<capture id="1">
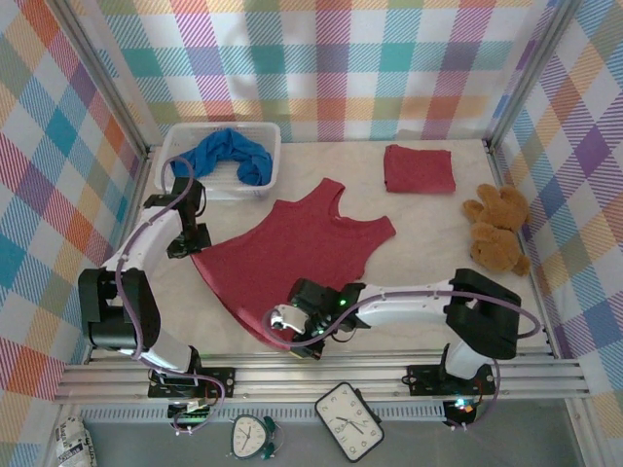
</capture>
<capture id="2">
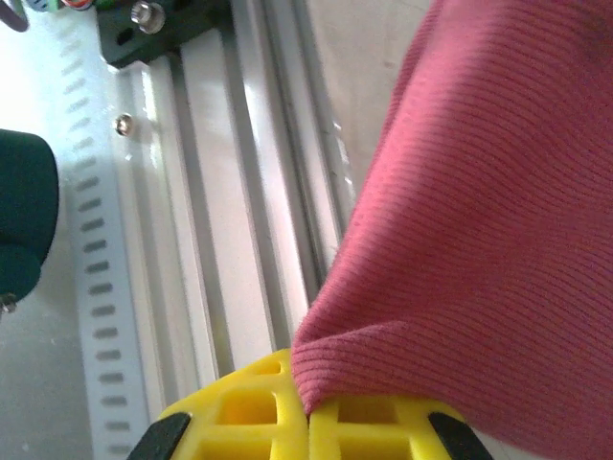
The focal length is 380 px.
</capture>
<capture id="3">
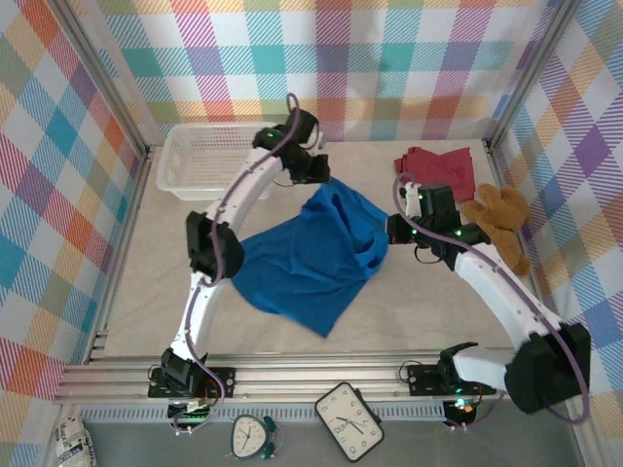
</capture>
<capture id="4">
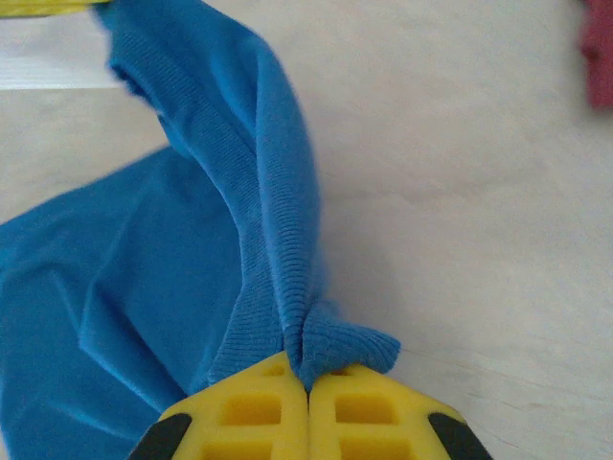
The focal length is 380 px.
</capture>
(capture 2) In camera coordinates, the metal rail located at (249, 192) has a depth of 152 mm.
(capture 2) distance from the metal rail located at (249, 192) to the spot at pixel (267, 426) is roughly 105 mm
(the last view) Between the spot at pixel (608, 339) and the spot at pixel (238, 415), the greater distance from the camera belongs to the spot at pixel (608, 339).
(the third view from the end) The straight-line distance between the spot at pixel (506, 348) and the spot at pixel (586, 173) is 46 mm.
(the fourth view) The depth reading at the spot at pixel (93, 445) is 284 mm.
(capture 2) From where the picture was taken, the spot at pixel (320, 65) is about 143 mm away.
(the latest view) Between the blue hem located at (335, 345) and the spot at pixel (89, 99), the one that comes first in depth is the blue hem located at (335, 345).
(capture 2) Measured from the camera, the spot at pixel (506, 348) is 76 mm away.
